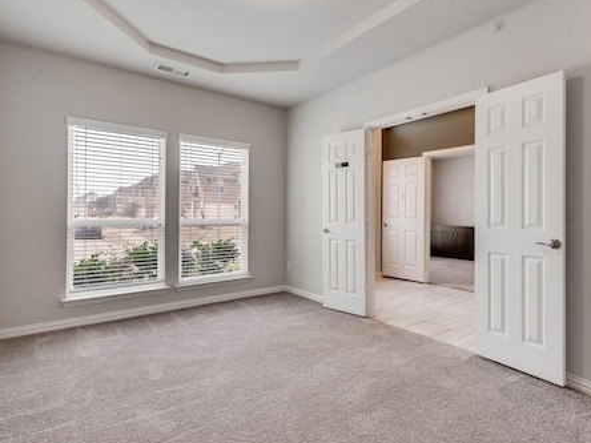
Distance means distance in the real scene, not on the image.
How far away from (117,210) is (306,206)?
2.27 meters

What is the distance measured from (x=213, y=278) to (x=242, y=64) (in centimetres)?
264

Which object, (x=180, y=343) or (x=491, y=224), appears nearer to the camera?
(x=491, y=224)

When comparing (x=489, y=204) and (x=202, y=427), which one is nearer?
(x=202, y=427)

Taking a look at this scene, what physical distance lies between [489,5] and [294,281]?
393 centimetres

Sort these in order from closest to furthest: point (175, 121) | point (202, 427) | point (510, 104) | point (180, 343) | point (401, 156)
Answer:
point (202, 427) < point (510, 104) < point (180, 343) < point (175, 121) < point (401, 156)

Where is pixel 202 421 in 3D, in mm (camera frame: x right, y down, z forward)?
(-506, 1119, 2092)

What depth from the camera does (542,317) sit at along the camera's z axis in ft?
7.65

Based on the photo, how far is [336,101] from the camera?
4449mm

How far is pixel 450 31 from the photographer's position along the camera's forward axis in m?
2.96

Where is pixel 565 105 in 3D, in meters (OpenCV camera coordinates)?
(1.77, -0.76, 2.17)

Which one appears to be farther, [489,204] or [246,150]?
[246,150]

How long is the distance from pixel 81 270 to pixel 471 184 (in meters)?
8.58

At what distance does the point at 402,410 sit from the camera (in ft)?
6.81

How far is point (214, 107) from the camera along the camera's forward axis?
475 cm

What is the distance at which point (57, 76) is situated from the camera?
3803 millimetres

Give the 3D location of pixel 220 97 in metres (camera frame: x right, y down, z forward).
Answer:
(-0.96, -1.63, 4.79)

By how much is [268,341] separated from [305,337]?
35 centimetres

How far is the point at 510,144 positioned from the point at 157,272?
12.9ft

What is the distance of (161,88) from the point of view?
437 cm

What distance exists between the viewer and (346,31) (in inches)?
127

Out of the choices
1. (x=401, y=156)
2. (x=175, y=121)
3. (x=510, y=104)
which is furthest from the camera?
(x=401, y=156)

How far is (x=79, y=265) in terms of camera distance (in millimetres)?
4019
